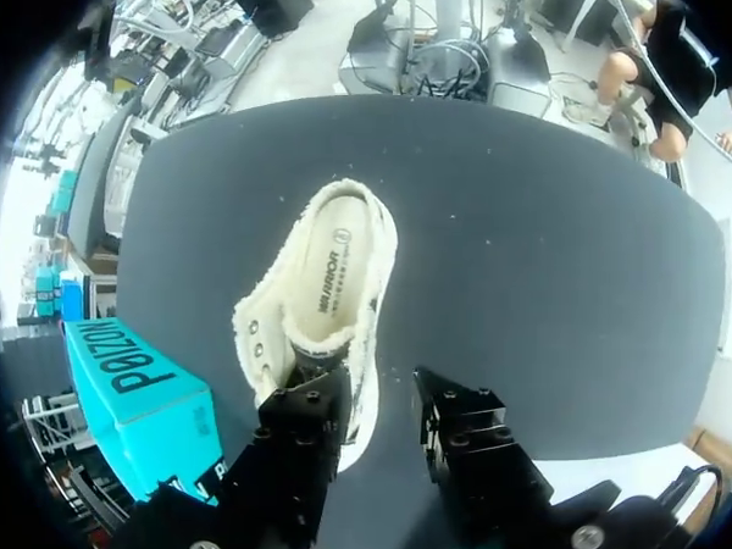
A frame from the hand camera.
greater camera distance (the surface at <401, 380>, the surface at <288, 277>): The surface at <401, 380>.
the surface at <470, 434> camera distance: 3 inches.
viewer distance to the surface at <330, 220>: 8 inches.
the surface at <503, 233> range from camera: 8 inches.
